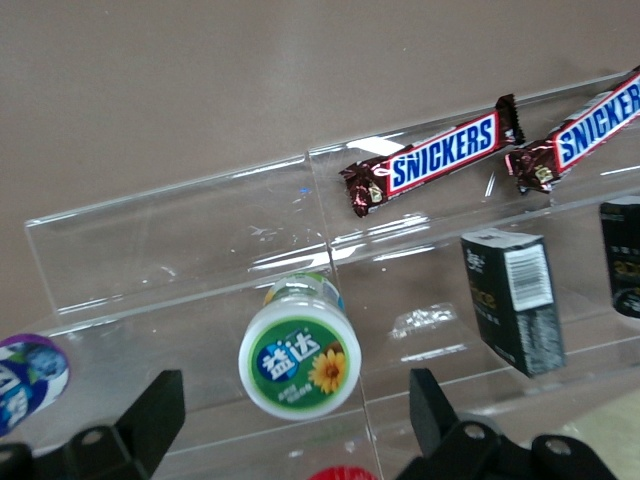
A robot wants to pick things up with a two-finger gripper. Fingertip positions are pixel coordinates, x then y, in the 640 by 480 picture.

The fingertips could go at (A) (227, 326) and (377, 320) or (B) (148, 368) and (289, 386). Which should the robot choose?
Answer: A

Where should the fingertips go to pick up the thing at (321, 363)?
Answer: [[229, 333], [376, 348]]

